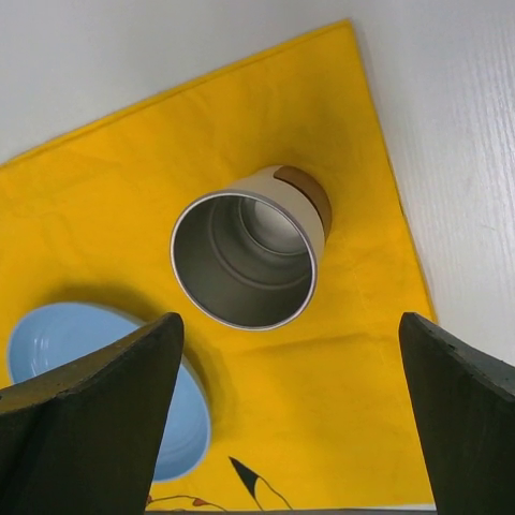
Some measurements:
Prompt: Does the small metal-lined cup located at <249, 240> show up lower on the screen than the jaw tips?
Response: no

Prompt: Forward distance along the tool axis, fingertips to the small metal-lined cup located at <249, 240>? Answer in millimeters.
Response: 114

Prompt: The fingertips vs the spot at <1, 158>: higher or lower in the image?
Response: lower

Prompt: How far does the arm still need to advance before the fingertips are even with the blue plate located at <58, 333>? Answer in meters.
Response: 0.109

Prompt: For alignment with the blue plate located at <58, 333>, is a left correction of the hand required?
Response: yes

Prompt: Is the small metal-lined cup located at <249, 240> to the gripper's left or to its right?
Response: left

